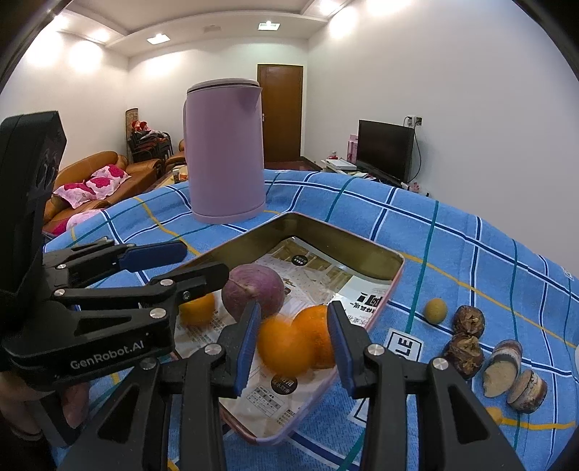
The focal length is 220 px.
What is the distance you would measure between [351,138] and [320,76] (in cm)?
165.6

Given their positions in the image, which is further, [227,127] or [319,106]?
[319,106]

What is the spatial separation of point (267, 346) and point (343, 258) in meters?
0.147

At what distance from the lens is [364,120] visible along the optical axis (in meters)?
1.795

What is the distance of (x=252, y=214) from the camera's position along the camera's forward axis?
0.361 m

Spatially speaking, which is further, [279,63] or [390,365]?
[279,63]

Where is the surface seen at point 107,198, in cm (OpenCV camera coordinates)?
(-181.7, -50.3, 158.1)

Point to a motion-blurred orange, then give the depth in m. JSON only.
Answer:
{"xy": [280, 350], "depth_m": 0.134}

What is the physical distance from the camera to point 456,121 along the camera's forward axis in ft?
3.200

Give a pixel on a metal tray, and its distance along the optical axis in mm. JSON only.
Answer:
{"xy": [344, 239], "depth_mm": 241}

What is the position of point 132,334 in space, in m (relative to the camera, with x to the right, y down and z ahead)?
(-0.058, 0.031, 0.061)

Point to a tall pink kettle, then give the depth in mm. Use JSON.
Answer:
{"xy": [224, 152], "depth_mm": 290}

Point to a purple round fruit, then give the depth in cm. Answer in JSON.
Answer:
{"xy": [253, 290], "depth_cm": 15.4}

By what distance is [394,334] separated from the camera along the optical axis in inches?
6.93

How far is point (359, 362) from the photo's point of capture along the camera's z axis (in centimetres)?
6.9

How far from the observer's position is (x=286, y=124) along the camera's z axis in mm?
3765

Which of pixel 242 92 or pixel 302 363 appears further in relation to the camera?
pixel 242 92

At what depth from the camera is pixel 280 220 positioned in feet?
0.855

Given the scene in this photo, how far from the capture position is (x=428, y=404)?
0.162 ft

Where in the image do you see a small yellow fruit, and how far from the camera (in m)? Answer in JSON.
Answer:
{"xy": [435, 310], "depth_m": 0.179}

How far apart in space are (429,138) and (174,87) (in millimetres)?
4126

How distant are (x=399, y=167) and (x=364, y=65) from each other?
1375 mm
